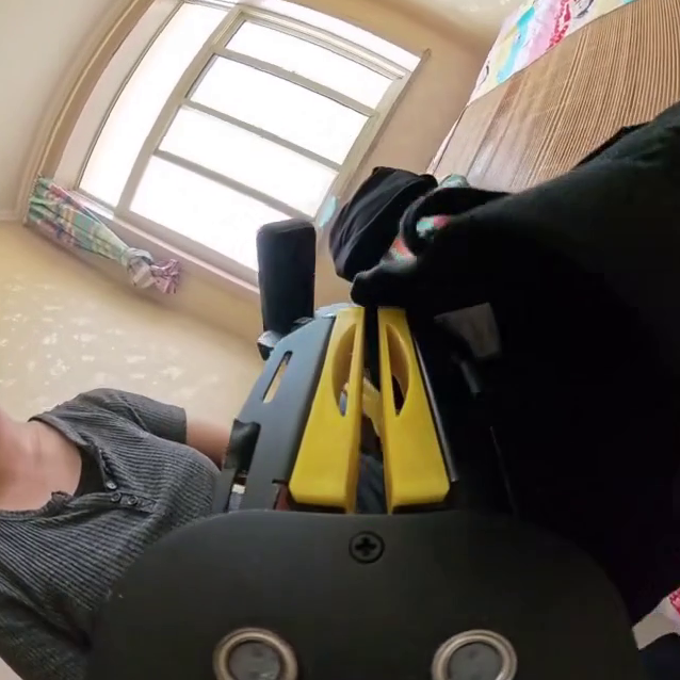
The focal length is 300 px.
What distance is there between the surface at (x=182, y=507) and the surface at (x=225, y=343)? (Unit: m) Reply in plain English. About 1.39 meters, straight-line.
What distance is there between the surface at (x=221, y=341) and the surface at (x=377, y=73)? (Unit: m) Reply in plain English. About 1.79 meters, straight-line.
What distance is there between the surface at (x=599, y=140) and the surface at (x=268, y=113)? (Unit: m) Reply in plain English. About 1.70 meters, straight-line.
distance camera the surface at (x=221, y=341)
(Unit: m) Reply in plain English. It's about 1.55 meters away.
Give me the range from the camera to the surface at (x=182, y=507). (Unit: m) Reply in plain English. 0.25 meters, roughly.
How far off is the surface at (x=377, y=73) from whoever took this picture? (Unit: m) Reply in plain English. I'd estimate 1.31 meters.
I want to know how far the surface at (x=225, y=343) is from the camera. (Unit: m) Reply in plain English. Around 1.55 meters.
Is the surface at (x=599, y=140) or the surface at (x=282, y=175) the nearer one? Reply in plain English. The surface at (x=599, y=140) is closer to the camera.
